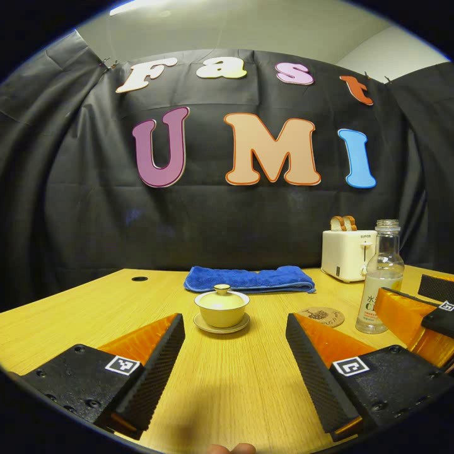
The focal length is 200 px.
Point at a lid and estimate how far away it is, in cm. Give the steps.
Position in the image: (221, 298)
Opposite edges: (200, 296), (243, 296)
Size in the image = 243 - 200 = 43 px
Actual size ~ 6.7 cm
Depth = focal length * actual size / size in the image = 200 * 6.7 / 43 = 31.2 cm
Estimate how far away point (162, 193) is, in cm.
68.7
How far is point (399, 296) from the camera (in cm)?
11.6
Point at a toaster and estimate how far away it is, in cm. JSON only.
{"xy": [347, 246], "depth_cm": 50.2}
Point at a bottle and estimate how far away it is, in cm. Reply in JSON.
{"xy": [384, 270], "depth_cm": 23.4}
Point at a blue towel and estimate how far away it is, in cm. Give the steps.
Position in the image: (283, 279)
Opposite edges: (185, 279), (311, 279)
Size in the image = 311 - 185 = 126 px
Actual size ~ 33.2 cm
Depth = focal length * actual size / size in the image = 200 * 33.2 / 126 = 52.7 cm
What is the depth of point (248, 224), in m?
0.70
